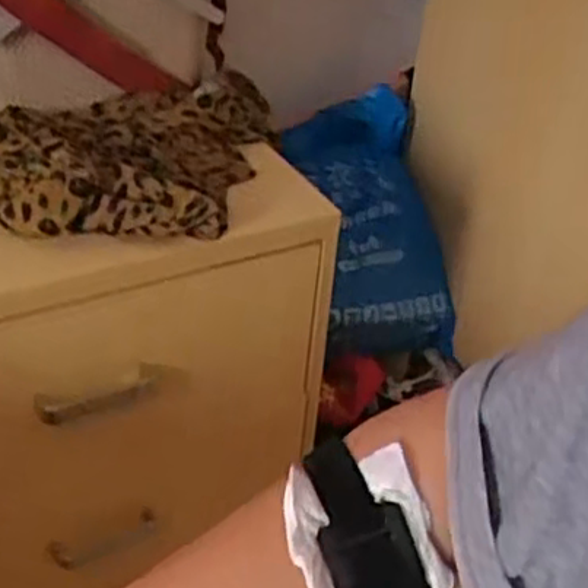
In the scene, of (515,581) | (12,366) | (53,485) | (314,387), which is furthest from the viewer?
(314,387)

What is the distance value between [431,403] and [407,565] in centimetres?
7.2

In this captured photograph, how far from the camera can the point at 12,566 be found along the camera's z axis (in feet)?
2.858

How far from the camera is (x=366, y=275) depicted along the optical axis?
3.690 ft

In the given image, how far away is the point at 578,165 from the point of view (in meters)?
1.369

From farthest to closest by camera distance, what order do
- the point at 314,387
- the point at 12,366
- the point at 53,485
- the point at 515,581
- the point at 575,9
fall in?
the point at 575,9 → the point at 314,387 → the point at 53,485 → the point at 12,366 → the point at 515,581

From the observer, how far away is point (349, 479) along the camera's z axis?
1.195 ft

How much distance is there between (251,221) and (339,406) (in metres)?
0.398

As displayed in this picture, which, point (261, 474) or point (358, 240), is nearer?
point (261, 474)

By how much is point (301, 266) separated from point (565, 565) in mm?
547

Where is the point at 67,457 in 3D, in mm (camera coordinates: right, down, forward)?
(-207, 149, 833)

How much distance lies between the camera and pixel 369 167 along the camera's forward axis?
46.64 inches

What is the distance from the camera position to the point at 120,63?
0.857 meters

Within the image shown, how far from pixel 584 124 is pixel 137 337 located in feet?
2.639

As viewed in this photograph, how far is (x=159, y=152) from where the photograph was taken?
0.832m

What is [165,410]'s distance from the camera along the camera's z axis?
2.782 feet

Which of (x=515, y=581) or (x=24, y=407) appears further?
(x=24, y=407)

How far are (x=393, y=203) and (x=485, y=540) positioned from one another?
0.886 m

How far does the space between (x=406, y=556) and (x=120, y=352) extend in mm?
485

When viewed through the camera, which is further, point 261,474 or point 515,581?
point 261,474

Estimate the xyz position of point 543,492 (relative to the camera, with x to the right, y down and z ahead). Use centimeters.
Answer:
(8.4, 6.7, 30.2)

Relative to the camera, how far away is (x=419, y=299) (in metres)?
1.160

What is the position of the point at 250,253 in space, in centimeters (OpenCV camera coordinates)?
(-3.9, -3.7, 79.9)
